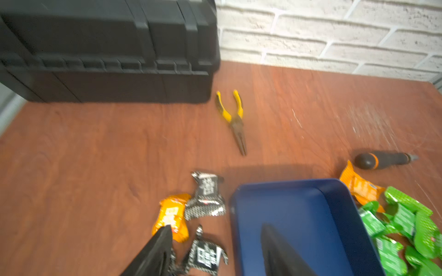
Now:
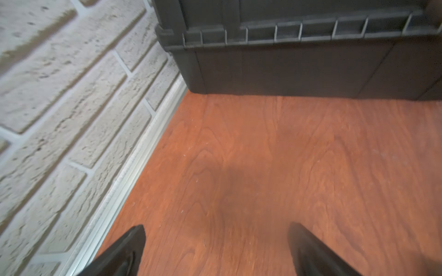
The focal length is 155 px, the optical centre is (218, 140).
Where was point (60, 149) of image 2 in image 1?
out of view
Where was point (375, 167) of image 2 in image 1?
[160, 146]
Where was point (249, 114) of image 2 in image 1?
[87, 119]
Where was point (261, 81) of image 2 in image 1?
[88, 93]
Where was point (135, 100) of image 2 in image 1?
out of view
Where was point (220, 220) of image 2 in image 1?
[45, 204]
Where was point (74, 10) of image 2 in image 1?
out of view
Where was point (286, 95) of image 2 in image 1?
[118, 102]
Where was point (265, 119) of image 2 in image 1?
[99, 122]
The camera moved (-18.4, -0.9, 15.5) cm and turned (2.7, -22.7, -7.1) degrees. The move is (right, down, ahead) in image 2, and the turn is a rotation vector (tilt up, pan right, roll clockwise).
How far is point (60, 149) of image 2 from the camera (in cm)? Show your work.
Same point in image 1: out of view, so can't triangulate
Depth ≈ 20.1 cm
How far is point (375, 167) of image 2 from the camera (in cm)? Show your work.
Same point in image 1: (160, 146)
Lens distortion: small
Without the rotation = (160, 146) rotated by (-2.7, 22.7, 7.1) degrees = (223, 150)
Disparity in x = 223 − 375 = -152 px
Pixels from centre = 223 − 218 = 5 px
Depth = (focal length × move right − pixels from centre × move ahead) ÷ disparity = (155 × (-18.4) − 5 × 15.5) ÷ (-152) = (-2852 − 77.5) ÷ (-152) = -2929.5 ÷ (-152) = 19.3 cm
